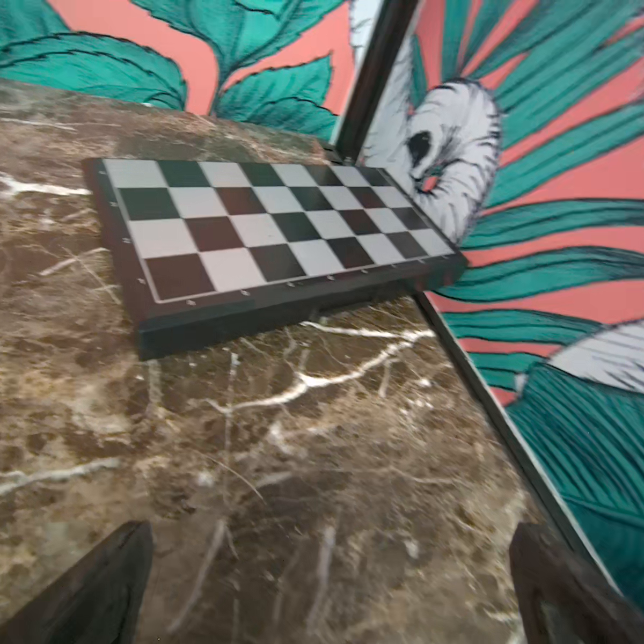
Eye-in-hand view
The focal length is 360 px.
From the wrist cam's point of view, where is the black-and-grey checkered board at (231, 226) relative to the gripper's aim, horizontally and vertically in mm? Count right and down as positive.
(-70, -36)
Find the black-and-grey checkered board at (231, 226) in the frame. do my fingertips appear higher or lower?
lower
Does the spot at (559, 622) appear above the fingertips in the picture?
no
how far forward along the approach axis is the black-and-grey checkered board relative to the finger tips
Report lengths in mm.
193
